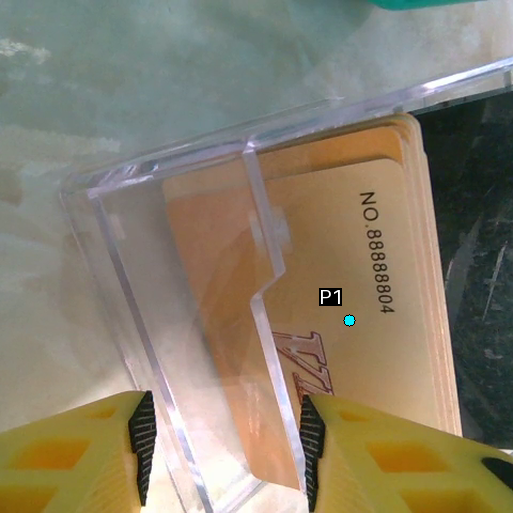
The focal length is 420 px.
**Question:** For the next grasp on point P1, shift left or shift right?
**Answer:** Right.

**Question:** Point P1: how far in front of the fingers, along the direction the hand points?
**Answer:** 0.007m.

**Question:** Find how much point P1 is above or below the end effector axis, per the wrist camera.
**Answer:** Up by 0.021m.

